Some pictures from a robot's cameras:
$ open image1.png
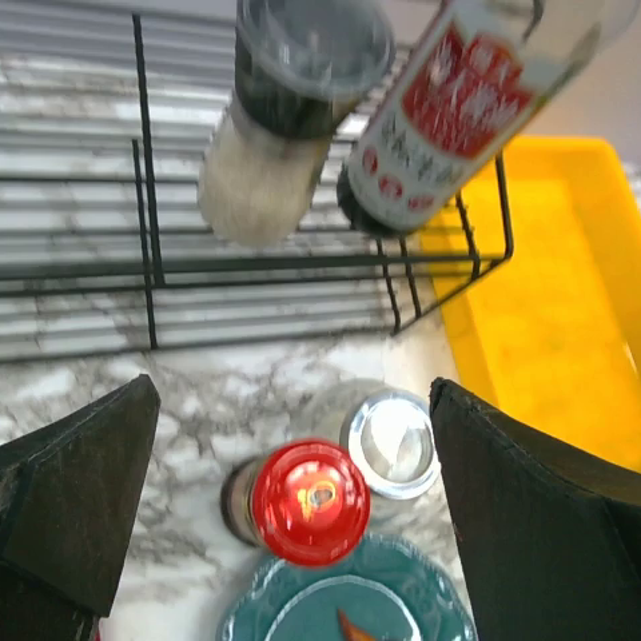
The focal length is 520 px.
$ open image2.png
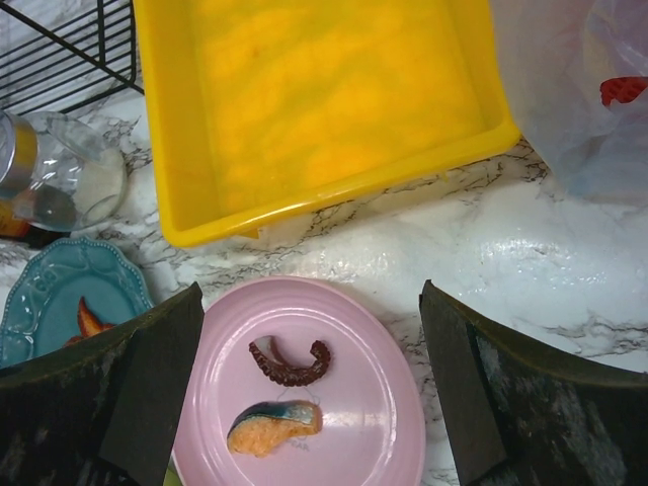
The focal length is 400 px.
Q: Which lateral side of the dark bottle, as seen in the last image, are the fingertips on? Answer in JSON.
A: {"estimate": "right"}
